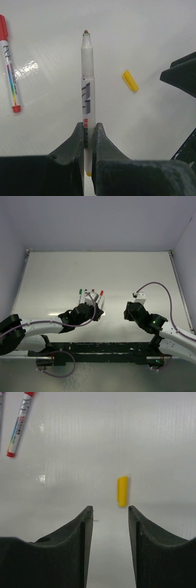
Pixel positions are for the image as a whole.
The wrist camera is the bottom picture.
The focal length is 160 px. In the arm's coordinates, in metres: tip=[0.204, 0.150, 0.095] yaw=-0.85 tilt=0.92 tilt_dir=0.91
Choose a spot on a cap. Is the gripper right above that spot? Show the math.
Cap: pixel (122, 491)
Where the gripper would land: (123, 503)
Gap right in the picture: about -0.002 m
Gap up in the picture: about 0.018 m
Picture right, in the arm's axes = (cos(yaw), sin(yaw)) = (cos(-0.85), sin(-0.85)) = (0.660, -0.751)
Picture up, in the arm's axes = (-sin(yaw), cos(yaw)) = (0.751, 0.660)
Move = gap right * picture right + gap up * picture up = -0.002 * (0.660, -0.751) + 0.018 * (0.751, 0.660) = (0.012, 0.013) m
Goal = tip + move = (0.204, 0.150) + (0.012, 0.013) = (0.216, 0.163) m
Length of the move = sqrt(0.012^2 + 0.013^2) = 0.018 m
Lined up (within 0.02 m)? 0.018 < 0.02, so yes
